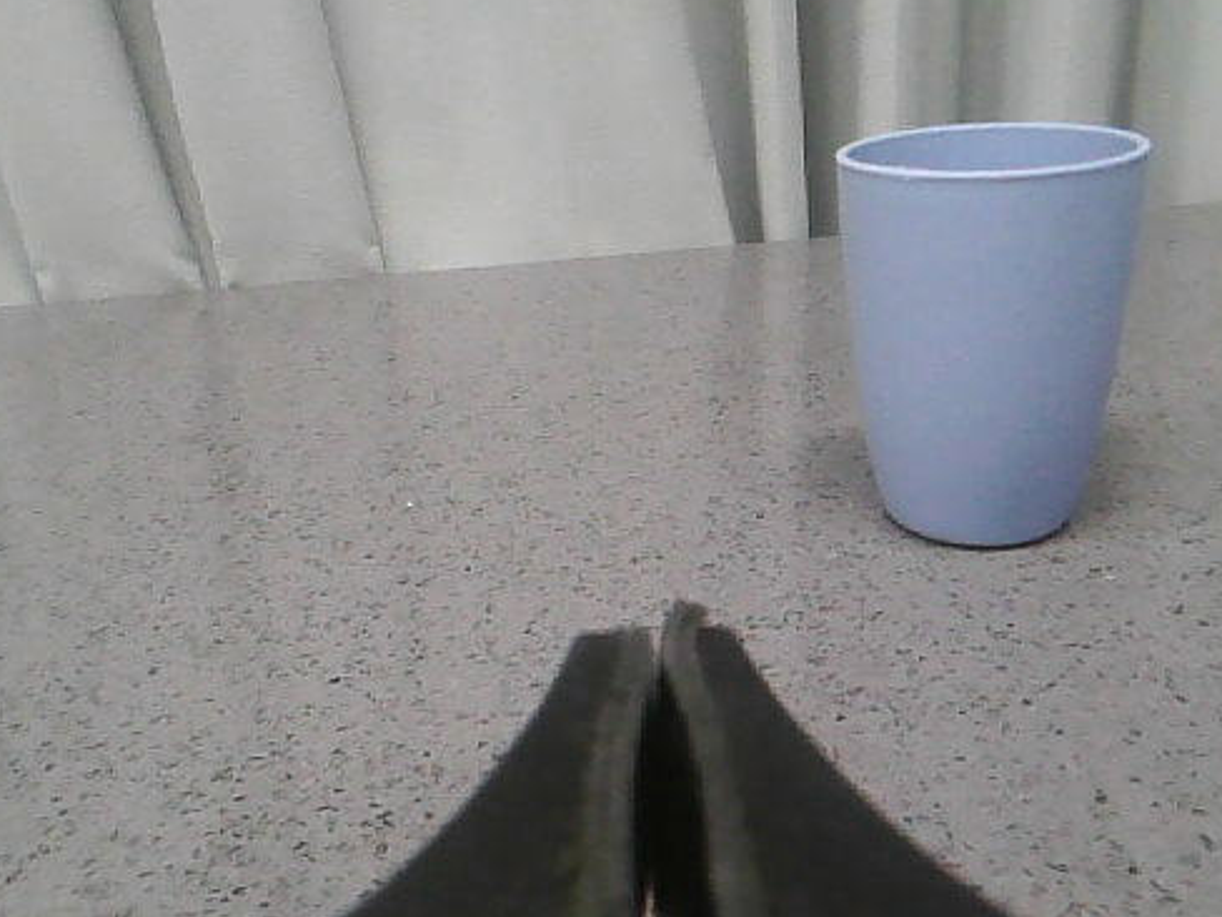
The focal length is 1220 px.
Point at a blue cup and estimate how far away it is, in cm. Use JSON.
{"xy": [992, 331], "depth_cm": 30.3}
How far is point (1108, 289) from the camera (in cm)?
30.6
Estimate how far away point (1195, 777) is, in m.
0.243
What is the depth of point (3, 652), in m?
0.323
